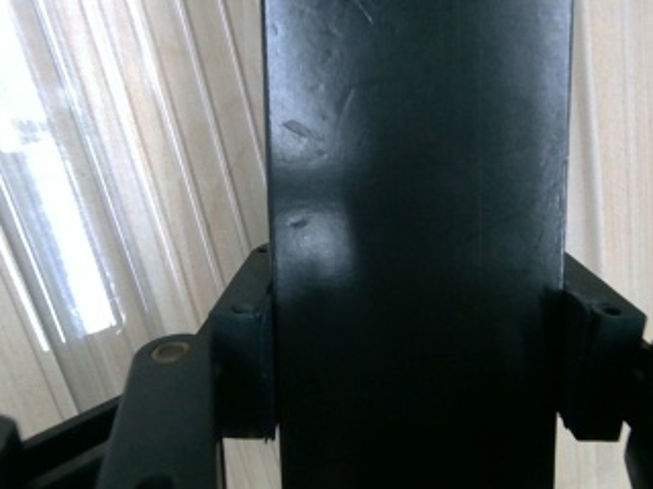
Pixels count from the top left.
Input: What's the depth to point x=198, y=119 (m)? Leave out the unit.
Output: 0.128
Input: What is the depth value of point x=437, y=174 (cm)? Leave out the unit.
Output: 7.3
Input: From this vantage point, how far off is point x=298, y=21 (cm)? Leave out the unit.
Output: 7.1
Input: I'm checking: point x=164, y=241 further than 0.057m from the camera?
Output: yes
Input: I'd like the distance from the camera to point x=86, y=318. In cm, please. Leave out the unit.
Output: 13.3
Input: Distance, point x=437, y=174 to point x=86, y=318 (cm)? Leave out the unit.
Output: 11.1
